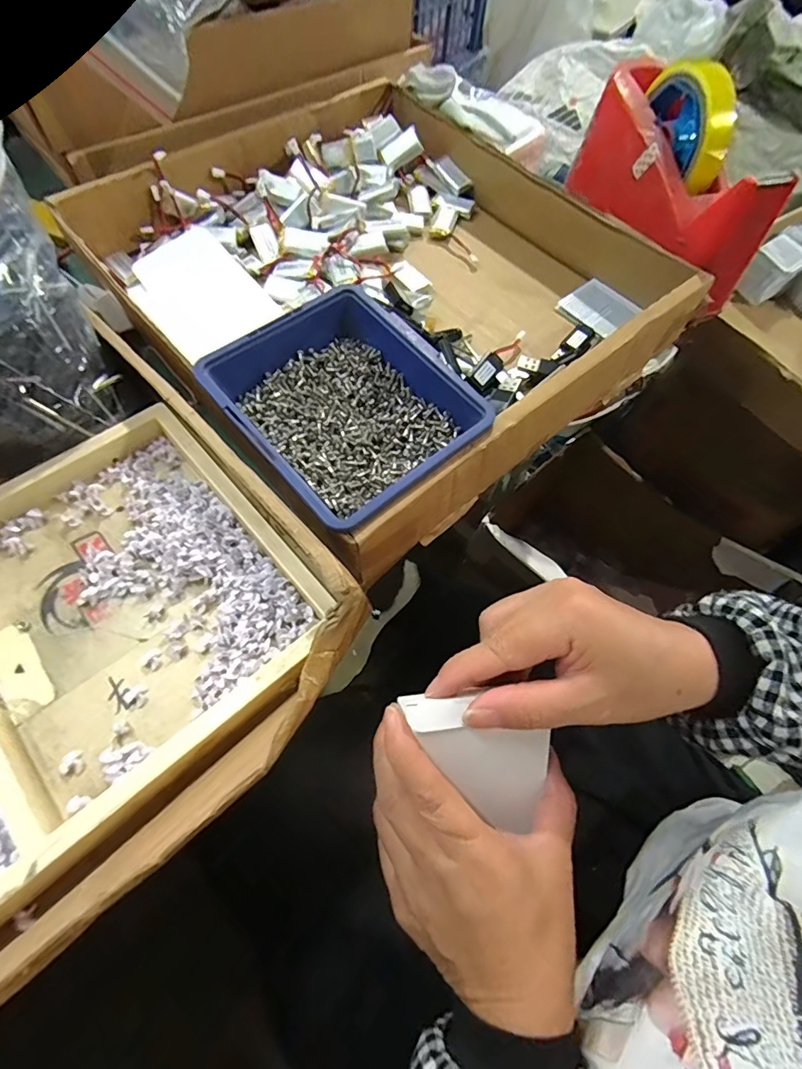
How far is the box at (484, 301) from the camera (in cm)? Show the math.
Opposite edges: (54, 195), (373, 585)
Physical size ≈ 39.3 cm
Apparent size = √((373 - 54)² + (585 - 195)²) = 504 px
Focal length ≈ 480 px
Depth = focal length × physical size / apparent size = 480 × 39.3 / 504 = 37.4 cm
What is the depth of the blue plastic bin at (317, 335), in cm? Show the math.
Opposite edges: (277, 320), (419, 485)
Physical size ≈ 13.8 cm
Apparent size = √((419 - 277)² + (485 - 320)²) = 218 px
Depth = focal length × physical size / apparent size = 480 × 13.8 / 218 = 30.4 cm
